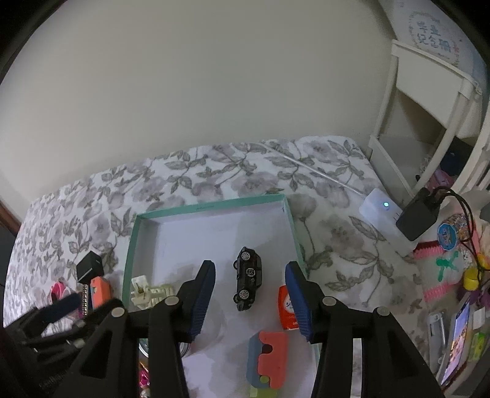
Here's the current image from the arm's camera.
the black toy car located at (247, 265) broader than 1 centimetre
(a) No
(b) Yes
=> b
